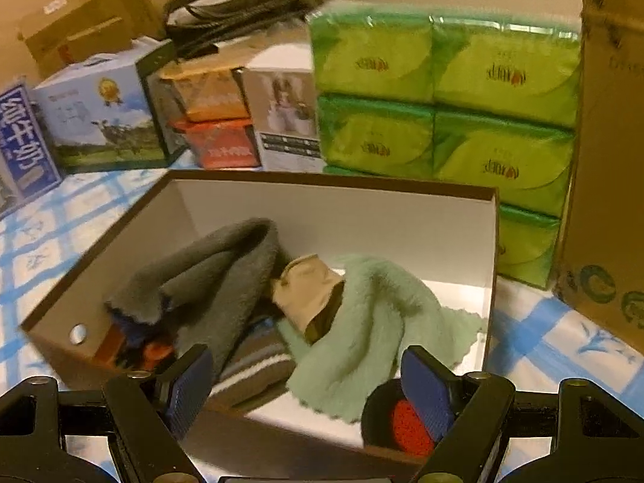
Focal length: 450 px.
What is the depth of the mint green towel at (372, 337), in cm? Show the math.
Real size ≈ 13.5 cm
Opposite edges: (309, 406), (423, 283)
Apparent size = √((423 − 309)² + (406 − 283)²) = 168 px
Depth = focal length × real size ÷ apparent size = 450 × 13.5 ÷ 168 = 36.2 cm
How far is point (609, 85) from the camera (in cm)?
24.8
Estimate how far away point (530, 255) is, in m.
0.392
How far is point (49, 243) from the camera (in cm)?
63.3
